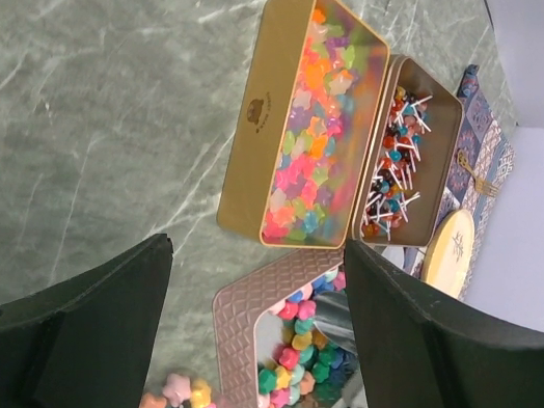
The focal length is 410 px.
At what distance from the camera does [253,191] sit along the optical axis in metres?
0.299

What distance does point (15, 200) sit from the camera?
8.63 inches

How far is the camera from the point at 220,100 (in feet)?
0.989

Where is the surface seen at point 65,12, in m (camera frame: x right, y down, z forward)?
(-0.111, -0.103, 0.216)

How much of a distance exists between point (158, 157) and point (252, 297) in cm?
13.5

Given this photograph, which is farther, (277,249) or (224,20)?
(277,249)

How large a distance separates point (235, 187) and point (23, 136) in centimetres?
14.5

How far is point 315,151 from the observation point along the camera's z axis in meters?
0.373

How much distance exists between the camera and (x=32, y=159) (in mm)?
221

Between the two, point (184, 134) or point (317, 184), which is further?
point (317, 184)

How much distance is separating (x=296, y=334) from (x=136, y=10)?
335mm

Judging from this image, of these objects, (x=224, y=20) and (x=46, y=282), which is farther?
(x=224, y=20)

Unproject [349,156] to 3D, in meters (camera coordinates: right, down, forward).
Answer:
(0.073, -0.045, 0.381)

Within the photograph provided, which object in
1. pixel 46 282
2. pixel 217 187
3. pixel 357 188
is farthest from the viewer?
pixel 357 188

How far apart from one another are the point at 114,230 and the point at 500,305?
84.6 centimetres

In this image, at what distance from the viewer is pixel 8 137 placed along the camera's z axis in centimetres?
21.0

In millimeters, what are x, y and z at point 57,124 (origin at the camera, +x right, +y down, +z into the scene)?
(-120, -45, 226)

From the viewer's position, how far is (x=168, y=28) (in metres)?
0.260

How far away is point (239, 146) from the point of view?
314 mm

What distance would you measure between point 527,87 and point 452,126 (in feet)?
1.375

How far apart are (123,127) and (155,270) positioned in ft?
0.498

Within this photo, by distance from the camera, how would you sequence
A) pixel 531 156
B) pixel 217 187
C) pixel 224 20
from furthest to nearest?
pixel 531 156 > pixel 217 187 > pixel 224 20

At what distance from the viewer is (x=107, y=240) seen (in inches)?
10.33
